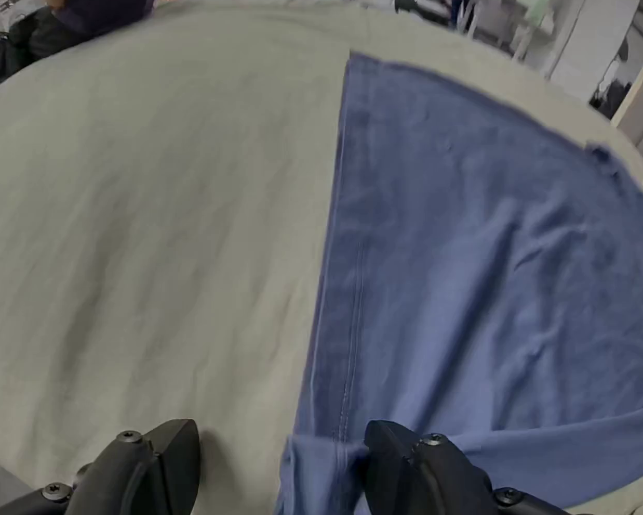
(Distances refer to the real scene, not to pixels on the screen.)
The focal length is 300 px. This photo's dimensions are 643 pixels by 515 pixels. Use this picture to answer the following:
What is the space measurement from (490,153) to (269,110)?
0.217m

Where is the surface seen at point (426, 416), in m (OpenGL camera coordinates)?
(0.060, -0.084, -0.140)

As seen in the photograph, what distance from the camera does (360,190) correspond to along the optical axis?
190mm

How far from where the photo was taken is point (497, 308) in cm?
18.2

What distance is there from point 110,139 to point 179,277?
158 millimetres

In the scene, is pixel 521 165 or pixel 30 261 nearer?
pixel 30 261

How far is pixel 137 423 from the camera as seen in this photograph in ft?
0.305

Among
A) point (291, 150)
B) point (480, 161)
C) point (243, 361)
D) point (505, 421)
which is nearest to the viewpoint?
point (243, 361)

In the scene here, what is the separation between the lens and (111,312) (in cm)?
11.5

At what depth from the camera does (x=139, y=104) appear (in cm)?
22.1

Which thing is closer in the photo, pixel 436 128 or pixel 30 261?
pixel 30 261

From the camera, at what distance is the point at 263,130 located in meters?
0.207

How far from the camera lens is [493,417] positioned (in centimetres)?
14.0

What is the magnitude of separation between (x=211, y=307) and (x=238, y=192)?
74 mm

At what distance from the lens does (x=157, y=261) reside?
13.4 cm

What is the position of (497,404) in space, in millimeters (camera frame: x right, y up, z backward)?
(110, -83, -145)

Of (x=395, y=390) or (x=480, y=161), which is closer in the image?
(x=395, y=390)

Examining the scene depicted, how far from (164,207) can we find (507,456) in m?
0.249

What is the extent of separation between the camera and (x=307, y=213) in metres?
0.167

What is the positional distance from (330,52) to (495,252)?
31.4cm

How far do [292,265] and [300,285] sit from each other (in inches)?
0.46

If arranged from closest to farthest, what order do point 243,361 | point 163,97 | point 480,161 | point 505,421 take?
point 243,361
point 505,421
point 163,97
point 480,161

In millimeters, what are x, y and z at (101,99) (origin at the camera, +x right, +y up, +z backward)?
(-225, 181, -230)
